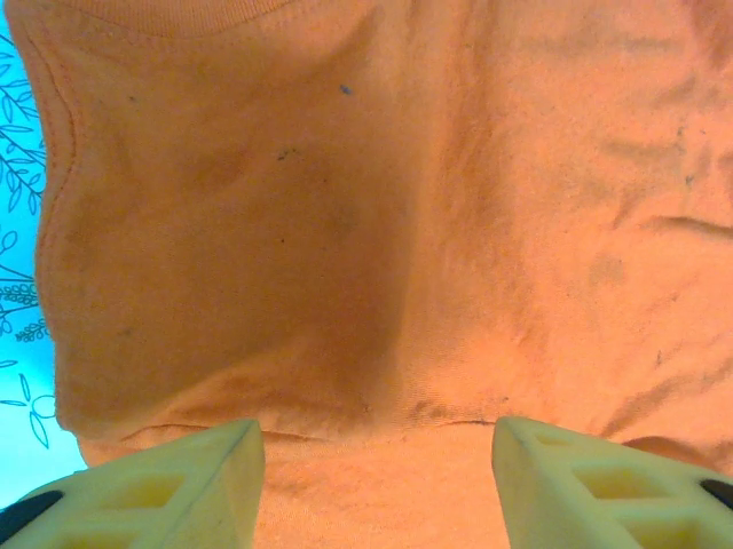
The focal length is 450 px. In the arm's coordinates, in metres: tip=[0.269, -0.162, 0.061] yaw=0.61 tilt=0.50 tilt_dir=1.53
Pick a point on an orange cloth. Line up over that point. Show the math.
Orange cloth: pixel (375, 228)
Spot straight below the gripper: (342, 393)
Offset right in the image ≈ 0.013 m
Offset up in the image ≈ 0.046 m
Image right, in the arm's axes = (cos(yaw), sin(yaw)) = (cos(0.61), sin(0.61)) = (0.820, 0.573)
Image up, in the arm's axes = (-sin(yaw), cos(yaw)) = (-0.573, 0.820)
Move = offset right * image right + offset up * image up = 0.013 * (0.820, 0.573) + 0.046 * (-0.573, 0.820) = (-0.016, 0.045) m
New position = tip + move = (0.269, -0.162) + (-0.016, 0.045) = (0.253, -0.117) m
Length of the move = sqrt((-0.016)^2 + 0.045^2) = 0.048 m
Lined up before the move (within 0.02 m)? 0.048 >= 0.02, so no
